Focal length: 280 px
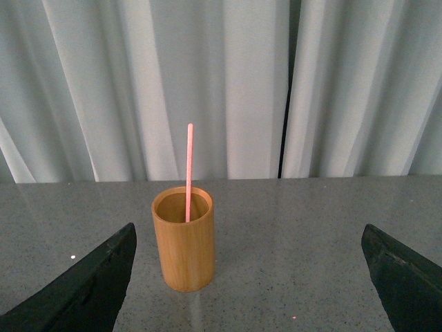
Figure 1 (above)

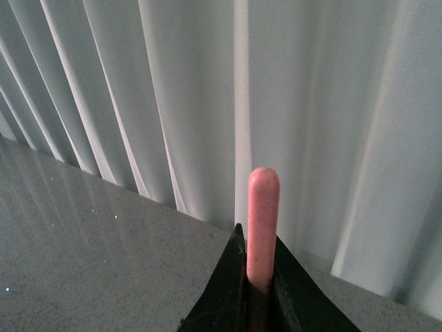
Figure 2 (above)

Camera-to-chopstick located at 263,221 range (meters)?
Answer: about 0.072 m
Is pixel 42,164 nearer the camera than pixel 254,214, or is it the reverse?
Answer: pixel 254,214
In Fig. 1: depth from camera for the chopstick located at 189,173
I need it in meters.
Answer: about 0.394 m
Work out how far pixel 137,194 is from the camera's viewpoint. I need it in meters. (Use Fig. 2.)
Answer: about 0.716 m
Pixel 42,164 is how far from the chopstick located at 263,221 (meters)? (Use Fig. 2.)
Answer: about 1.047 m
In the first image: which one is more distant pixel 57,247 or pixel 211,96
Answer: pixel 211,96
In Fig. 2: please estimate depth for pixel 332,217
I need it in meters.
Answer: about 0.454 m
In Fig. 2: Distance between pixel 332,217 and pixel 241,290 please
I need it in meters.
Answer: about 0.429 m
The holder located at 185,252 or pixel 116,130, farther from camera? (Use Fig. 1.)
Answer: pixel 116,130
